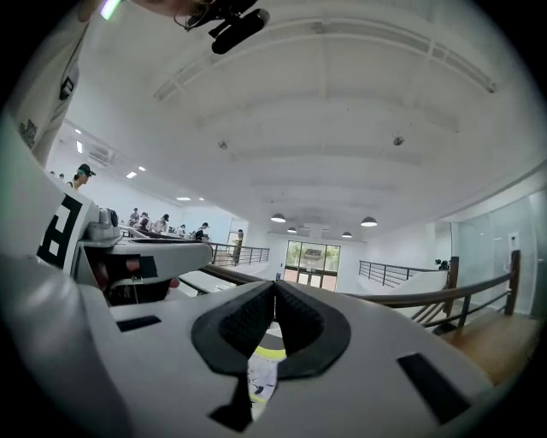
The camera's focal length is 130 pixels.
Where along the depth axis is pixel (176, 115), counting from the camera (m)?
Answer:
Around 1.970 metres.
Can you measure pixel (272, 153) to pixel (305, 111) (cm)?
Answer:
Around 145.5 centimetres.
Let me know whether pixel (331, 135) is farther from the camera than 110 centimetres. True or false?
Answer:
True.
